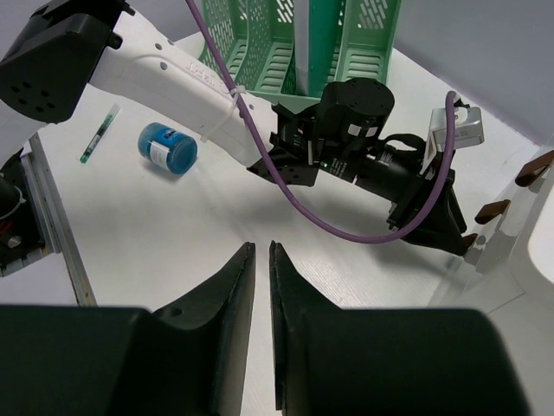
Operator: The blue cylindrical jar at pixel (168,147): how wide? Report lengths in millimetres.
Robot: The width across the blue cylindrical jar at pixel (168,147) works out to 61 millimetres.
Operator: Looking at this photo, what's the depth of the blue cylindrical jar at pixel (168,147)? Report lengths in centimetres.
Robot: Measured from the camera, the blue cylindrical jar at pixel (168,147) is 51.9 centimetres away.
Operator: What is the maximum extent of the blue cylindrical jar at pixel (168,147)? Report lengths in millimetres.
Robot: The true length of the blue cylindrical jar at pixel (168,147), not its pixel size, is 92 millimetres.
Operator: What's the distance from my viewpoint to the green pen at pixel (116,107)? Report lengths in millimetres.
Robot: The range from the camera to the green pen at pixel (116,107) is 665 millimetres.
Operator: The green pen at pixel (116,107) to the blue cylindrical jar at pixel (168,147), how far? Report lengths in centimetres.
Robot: Straight-line distance, the green pen at pixel (116,107) to the blue cylindrical jar at pixel (168,147): 23.6 centimetres.
